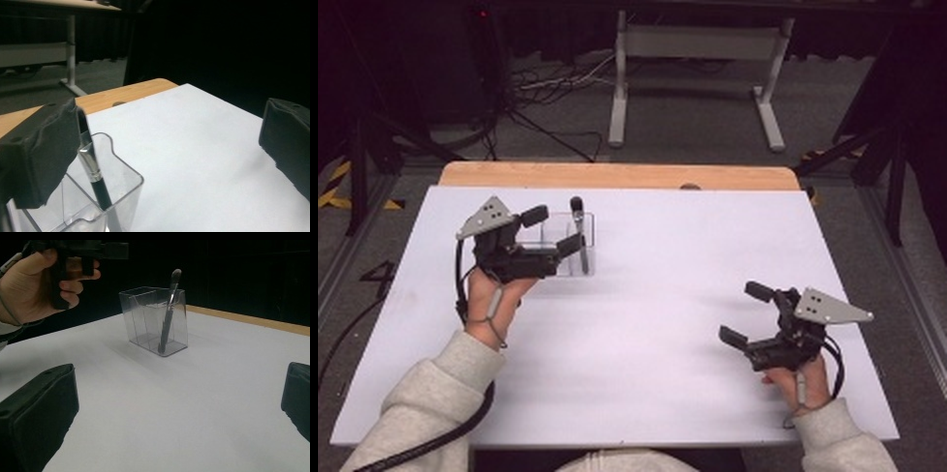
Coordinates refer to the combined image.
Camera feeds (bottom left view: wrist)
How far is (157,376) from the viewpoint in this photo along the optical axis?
1.007ft

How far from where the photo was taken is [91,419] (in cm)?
24.3

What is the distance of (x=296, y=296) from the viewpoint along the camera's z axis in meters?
1.15

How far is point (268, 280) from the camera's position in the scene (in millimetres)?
1139

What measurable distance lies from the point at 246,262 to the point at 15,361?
1164 mm

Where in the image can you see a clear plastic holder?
(149, 321)

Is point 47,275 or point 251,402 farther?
point 47,275

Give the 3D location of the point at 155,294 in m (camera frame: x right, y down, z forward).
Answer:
(0.001, -0.115, 0.395)

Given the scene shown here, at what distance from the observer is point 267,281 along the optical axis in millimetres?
1143

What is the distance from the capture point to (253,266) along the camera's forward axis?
1123 mm

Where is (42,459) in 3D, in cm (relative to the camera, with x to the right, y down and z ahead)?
(-3.5, 3.2, 6.5)

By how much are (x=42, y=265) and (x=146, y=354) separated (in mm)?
205

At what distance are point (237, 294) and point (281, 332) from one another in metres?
0.91

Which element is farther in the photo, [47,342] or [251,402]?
[47,342]

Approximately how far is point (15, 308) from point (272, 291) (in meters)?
1.25

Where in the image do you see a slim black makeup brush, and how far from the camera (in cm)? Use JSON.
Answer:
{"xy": [167, 312], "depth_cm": 32.3}

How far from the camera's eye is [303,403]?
0.256 ft

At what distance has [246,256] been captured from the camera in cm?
110.2

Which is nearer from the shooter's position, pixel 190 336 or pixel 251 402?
pixel 251 402
